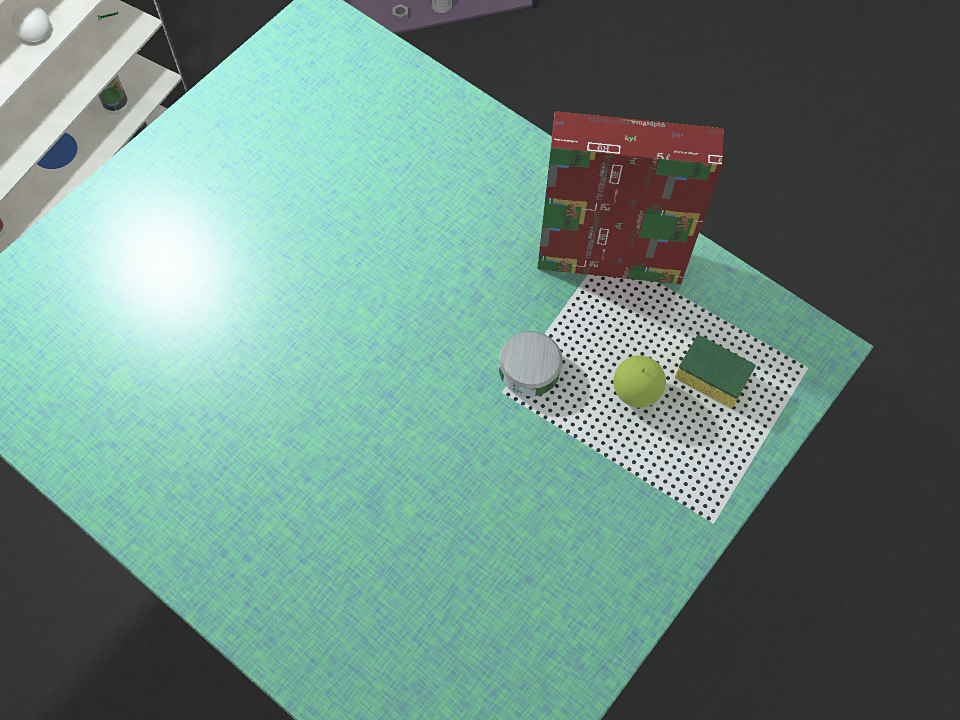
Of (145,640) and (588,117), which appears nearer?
(588,117)

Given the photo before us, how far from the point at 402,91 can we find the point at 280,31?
22.9cm

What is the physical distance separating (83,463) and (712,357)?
840mm

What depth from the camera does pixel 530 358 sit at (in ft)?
4.908

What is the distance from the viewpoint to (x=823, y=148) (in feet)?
8.867

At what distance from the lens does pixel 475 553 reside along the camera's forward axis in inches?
55.79

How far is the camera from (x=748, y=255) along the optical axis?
2572mm

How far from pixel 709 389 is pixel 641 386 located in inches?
4.11

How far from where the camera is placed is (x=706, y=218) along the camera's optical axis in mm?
2614

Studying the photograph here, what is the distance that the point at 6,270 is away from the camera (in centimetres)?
158.7

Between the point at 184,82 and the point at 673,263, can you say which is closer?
the point at 673,263

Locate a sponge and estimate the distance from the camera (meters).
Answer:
(714, 371), 1.485 meters

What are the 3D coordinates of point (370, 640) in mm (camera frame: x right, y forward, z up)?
(-134, 1369, -343)

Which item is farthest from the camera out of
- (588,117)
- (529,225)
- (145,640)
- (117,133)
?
(117,133)

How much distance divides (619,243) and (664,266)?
3.25 inches

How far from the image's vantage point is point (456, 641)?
1370 millimetres

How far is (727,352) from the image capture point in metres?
1.497

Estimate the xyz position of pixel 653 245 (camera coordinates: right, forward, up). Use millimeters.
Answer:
(233, 1502, 154)
